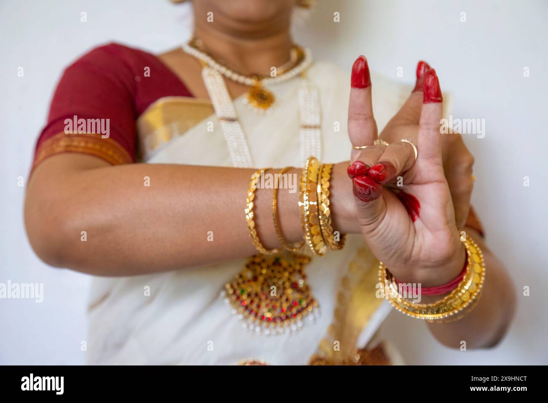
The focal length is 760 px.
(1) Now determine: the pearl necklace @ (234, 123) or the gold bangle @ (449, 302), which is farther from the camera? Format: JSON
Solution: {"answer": "pearl necklace"}
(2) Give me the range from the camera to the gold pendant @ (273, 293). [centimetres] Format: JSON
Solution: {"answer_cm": 71.4}
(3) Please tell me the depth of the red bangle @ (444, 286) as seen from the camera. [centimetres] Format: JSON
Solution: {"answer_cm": 60.4}
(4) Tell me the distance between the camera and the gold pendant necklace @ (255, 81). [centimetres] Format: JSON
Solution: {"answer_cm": 80.1}
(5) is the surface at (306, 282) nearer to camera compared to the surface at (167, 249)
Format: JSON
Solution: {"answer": false}
